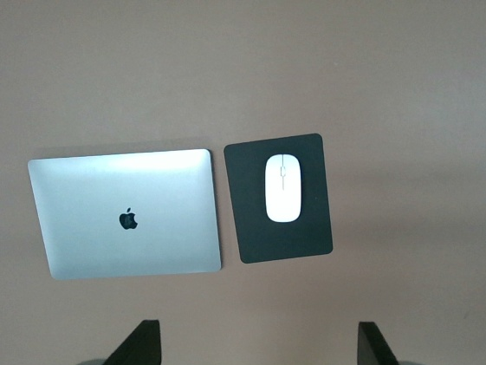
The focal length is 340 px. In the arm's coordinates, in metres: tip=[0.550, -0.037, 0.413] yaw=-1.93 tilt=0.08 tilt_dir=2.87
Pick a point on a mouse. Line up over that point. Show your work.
Mouse: at (283, 197)
Going straight down, the gripper lands at: (272, 210)
Gap right in the picture ~ 0.019 m
Gap up in the picture ~ 0.021 m
Picture right, in the arm's axes = (cos(yaw), sin(yaw)) = (cos(-1.93), sin(-1.93)) = (-0.352, -0.936)
Picture up, in the arm's axes = (-sin(yaw), cos(yaw)) = (0.936, -0.352)
Move = gap right * picture right + gap up * picture up = 0.019 * (-0.352, -0.936) + 0.021 * (0.936, -0.352) = (0.013, -0.025) m
Target = tip + move = (0.550, -0.037) + (0.013, -0.025) = (0.563, -0.062) m
Length of the move = sqrt(0.013**2 + (-0.025)**2) = 0.028 m
Lined up before the move (within 0.02 m)? 0.028 >= 0.02, so no
